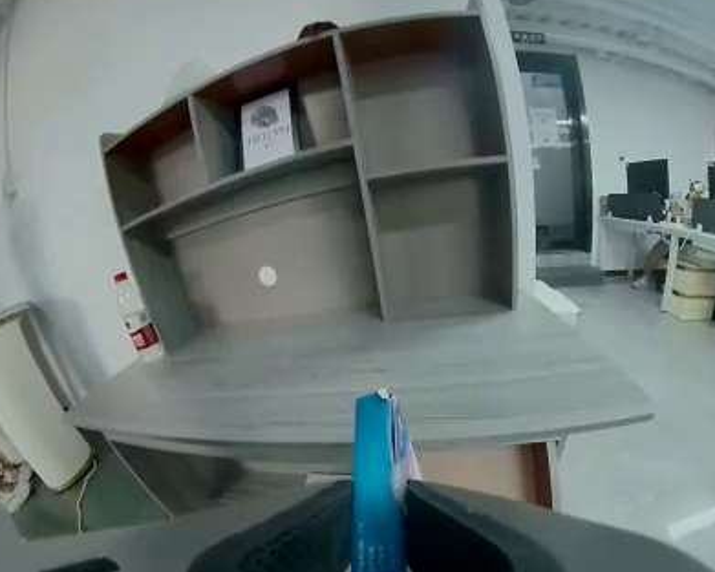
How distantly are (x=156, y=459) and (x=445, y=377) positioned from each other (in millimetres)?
717

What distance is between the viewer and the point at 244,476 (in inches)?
27.07

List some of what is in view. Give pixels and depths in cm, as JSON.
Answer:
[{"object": "thin flat blue packet", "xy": [377, 499], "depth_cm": 8.9}]

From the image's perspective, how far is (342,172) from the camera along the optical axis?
605mm

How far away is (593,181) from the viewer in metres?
2.60

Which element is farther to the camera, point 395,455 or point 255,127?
point 255,127

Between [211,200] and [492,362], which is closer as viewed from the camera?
[492,362]

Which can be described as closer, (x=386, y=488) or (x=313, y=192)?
(x=386, y=488)

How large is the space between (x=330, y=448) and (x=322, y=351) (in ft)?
0.73

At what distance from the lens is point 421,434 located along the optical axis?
0.23 meters

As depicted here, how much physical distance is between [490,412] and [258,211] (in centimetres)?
64.8

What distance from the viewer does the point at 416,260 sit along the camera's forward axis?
2.059 feet

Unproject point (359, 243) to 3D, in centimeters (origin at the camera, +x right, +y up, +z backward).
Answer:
(0.4, 9.7, -64.6)

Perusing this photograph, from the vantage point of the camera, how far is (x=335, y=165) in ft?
1.97

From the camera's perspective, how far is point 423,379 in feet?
1.05

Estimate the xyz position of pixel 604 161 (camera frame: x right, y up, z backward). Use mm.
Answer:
(2773, 1618, -2499)

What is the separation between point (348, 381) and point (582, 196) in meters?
3.81

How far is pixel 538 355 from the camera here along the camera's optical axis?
1.036 feet
